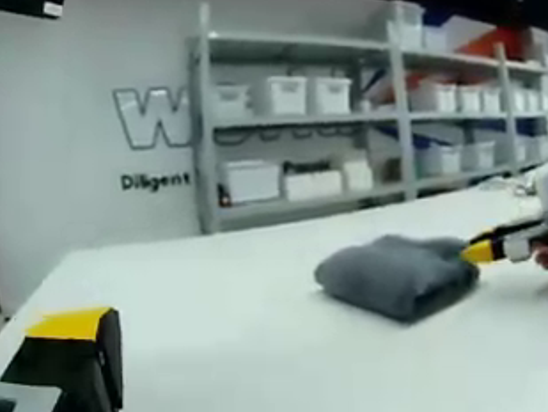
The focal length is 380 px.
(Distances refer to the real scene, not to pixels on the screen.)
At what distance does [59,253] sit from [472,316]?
2802 mm

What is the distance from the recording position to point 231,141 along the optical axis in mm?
2972

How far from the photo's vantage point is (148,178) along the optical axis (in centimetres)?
276.1

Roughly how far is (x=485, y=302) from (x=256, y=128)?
2749 mm

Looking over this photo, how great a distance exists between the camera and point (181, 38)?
278.1 cm

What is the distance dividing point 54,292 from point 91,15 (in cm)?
268.3

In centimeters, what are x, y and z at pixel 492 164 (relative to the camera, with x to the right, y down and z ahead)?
(219.9, -36.7, 332.8)

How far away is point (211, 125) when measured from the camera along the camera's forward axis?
7.328 ft

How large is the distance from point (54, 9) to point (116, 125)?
8.044 feet

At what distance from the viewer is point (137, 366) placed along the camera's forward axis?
370 mm

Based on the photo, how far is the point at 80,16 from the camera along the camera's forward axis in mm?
2432

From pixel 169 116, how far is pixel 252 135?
700mm

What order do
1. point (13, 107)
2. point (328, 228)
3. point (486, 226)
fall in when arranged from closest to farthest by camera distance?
point (486, 226) < point (328, 228) < point (13, 107)

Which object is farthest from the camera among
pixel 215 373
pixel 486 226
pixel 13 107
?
pixel 13 107

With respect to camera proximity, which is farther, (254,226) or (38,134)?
(254,226)

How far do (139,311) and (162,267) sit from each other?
262 mm

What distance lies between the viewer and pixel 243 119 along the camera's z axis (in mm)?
2366

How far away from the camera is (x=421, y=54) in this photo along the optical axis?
2.852 m

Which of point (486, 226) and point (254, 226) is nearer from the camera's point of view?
point (486, 226)

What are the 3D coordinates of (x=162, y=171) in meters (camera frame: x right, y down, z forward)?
(-0.865, -0.242, 2.801)

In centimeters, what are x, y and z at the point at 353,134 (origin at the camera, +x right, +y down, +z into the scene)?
(72.5, -65.2, 332.3)

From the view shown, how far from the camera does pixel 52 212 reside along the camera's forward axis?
2445 millimetres

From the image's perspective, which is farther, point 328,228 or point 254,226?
point 254,226
